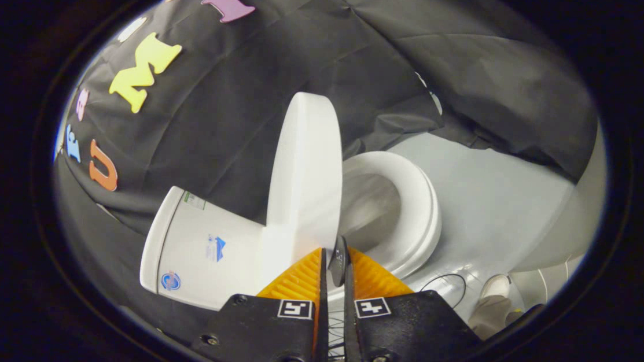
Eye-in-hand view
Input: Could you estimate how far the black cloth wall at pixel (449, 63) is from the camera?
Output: ~366 mm
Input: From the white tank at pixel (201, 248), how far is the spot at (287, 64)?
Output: ~863 mm
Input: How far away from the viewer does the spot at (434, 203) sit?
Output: ~284 mm
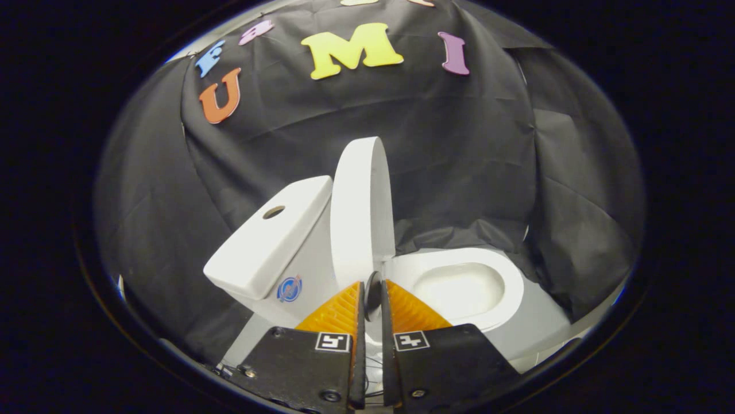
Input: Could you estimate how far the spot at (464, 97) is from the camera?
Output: ~636 mm
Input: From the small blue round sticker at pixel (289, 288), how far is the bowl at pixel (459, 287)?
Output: ~495 mm
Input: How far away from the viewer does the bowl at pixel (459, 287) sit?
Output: ~477 mm
